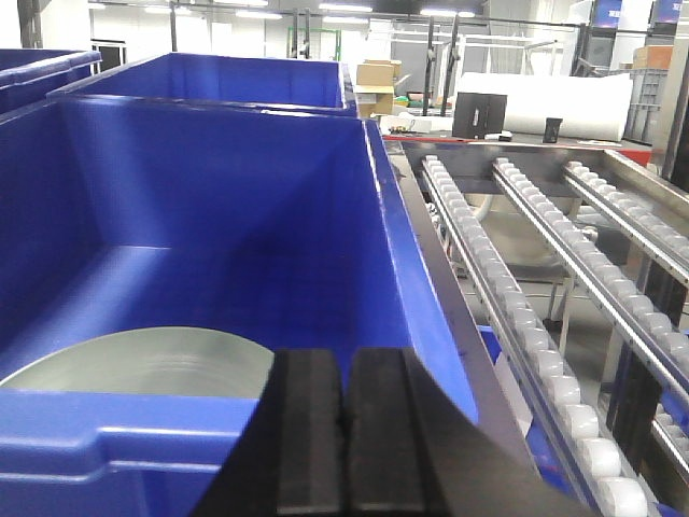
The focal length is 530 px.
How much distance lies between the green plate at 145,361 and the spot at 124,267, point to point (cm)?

Roughly 20.6 centimeters in a straight line.

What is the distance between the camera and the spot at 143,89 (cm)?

Roughly 84.6 centimeters.

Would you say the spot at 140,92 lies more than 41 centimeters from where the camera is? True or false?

True.

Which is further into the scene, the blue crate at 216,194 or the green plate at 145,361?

The blue crate is the farther one.

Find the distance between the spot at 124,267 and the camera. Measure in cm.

The depth is 59.2 centimeters.

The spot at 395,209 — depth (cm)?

34.5 centimeters from the camera.

